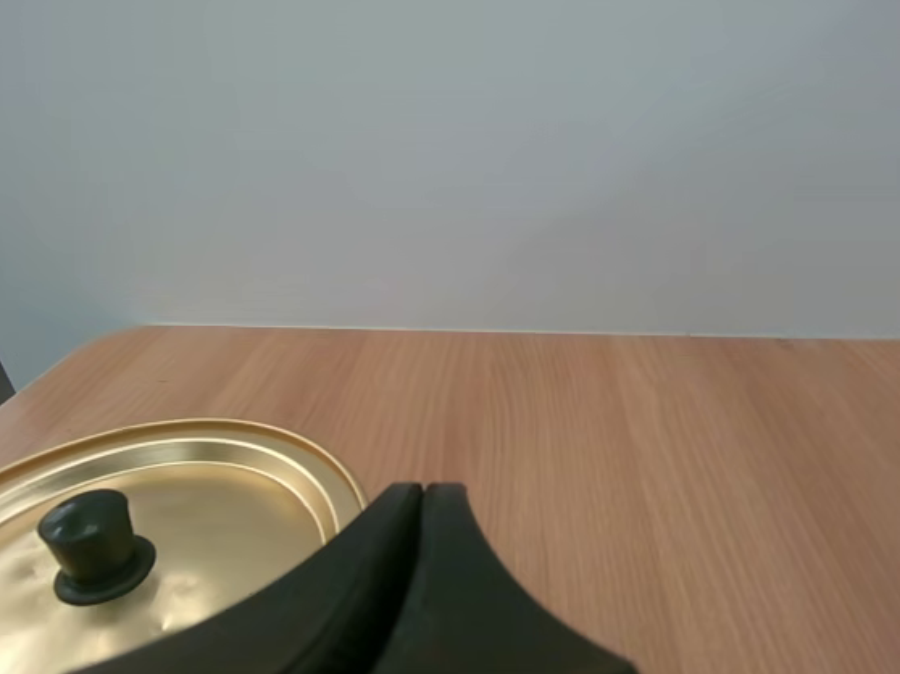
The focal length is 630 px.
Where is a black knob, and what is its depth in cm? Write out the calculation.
Position in the image: (91, 542)
Opposite edges: (77, 496), (114, 597)
Size in pixels = √((114 − 77)² + (597 − 496)²) = 108 px
Real size ≈ 3.2 cm
Distance from the camera = focal length × real size ÷ size in pixels = 630 × 3.2 ÷ 108 = 18.7 cm
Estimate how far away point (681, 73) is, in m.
0.406
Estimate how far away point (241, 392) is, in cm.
42.8
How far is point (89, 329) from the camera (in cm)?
53.1
